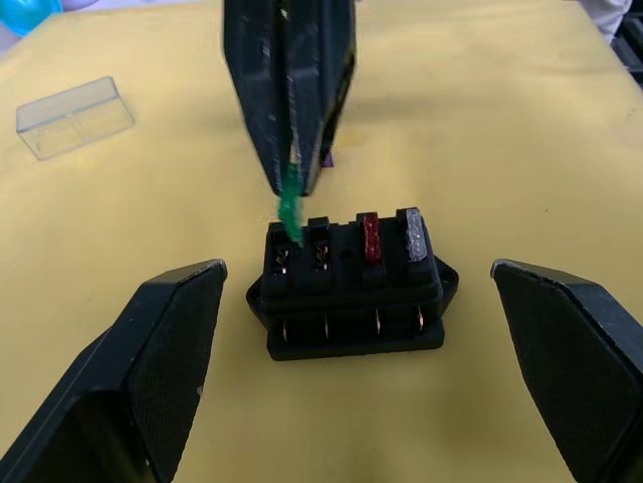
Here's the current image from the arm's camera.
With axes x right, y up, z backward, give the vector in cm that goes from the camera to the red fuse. (1.7, 0.6, -13.6)
